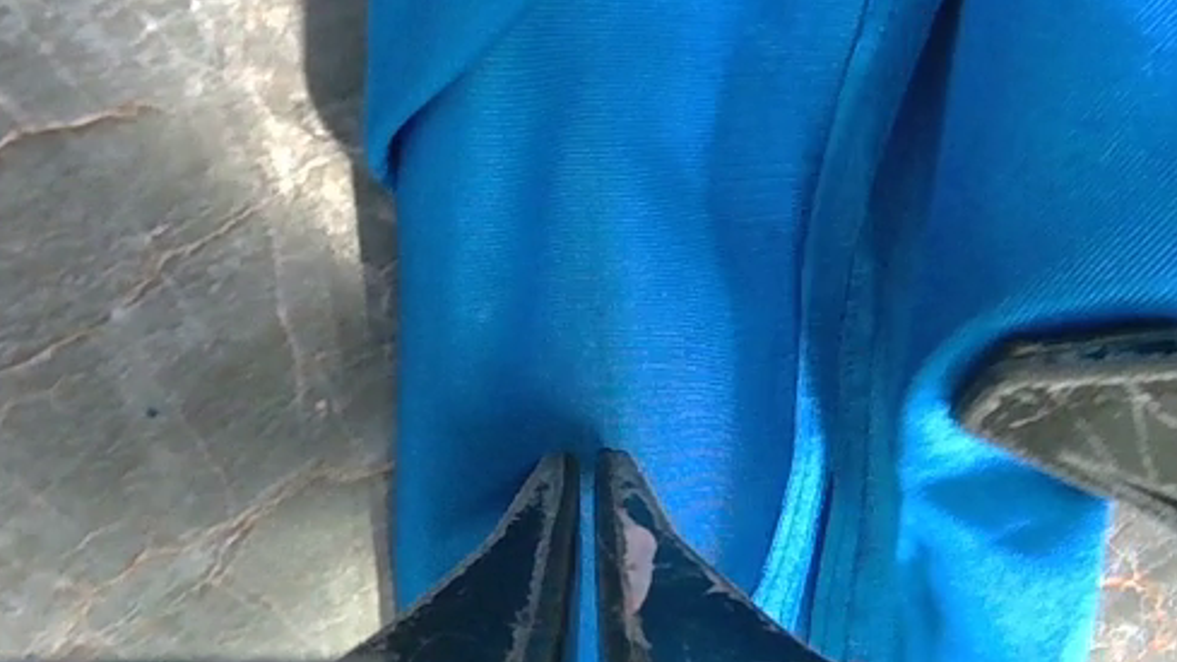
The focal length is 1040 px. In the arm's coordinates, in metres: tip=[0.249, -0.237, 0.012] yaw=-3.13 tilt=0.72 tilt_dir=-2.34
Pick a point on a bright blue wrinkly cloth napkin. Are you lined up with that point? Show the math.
Bright blue wrinkly cloth napkin: pixel (896, 63)
Where the gripper would land, going straight down: (564, 459)
Error right in the picture: about 0.040 m
Error up in the picture: about 0.056 m
Picture right, in the arm's axes = (cos(yaw), sin(yaw)) = (cos(-3.13), sin(-3.13)) = (-1.000, -0.012)
Picture up, in the arm's axes = (-sin(yaw), cos(yaw)) = (0.012, -1.000)
Move = error right * picture right + error up * picture up = 0.040 * (-1.000, -0.012) + 0.056 * (0.012, -1.000) = (-0.039, -0.056) m
Target = tip + move = (0.249, -0.237) + (-0.039, -0.056) = (0.210, -0.293) m
Length of the move = sqrt((-0.039)^2 + (-0.056)^2) = 0.068 m
Lined up (within 0.02 m)? 0.068 >= 0.02, so no
